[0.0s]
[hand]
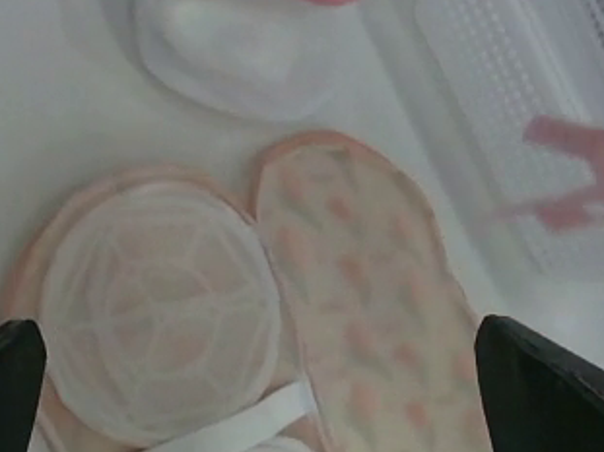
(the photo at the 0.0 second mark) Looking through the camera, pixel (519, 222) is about 69.2 cm away.
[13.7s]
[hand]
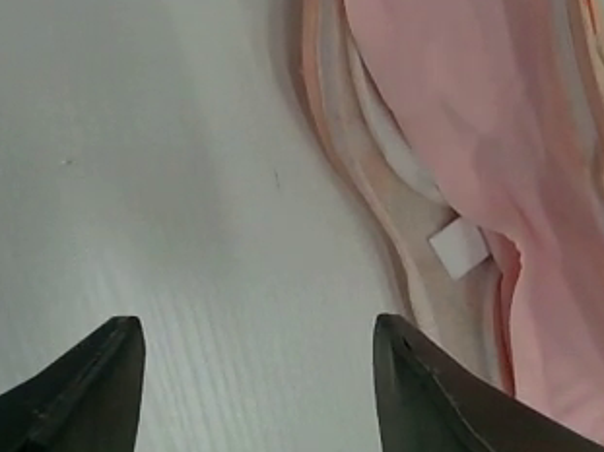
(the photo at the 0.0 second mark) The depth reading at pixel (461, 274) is 63.1 cm.
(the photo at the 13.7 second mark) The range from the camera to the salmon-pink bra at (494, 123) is 32.7 cm.
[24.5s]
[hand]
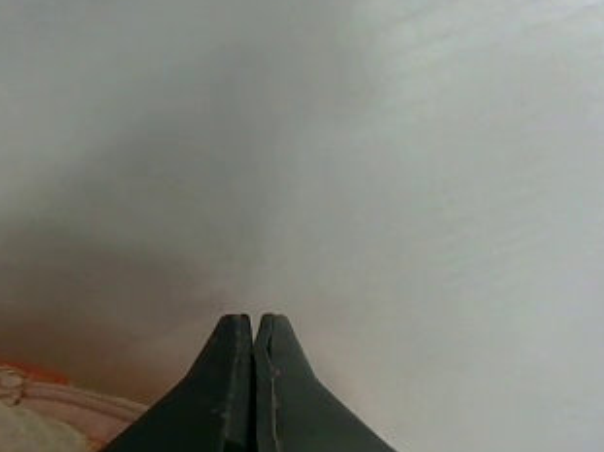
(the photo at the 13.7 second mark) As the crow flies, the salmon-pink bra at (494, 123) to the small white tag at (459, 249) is 5.7 cm.
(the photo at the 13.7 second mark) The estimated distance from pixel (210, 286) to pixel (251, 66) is 8.7 cm.
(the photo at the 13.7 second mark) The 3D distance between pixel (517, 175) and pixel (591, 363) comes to 9.7 cm.
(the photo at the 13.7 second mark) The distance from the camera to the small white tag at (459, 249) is 34.4 cm.
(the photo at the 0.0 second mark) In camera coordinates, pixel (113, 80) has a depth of 47.7 cm.
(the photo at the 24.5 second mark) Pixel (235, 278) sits 16.0 cm from the camera.
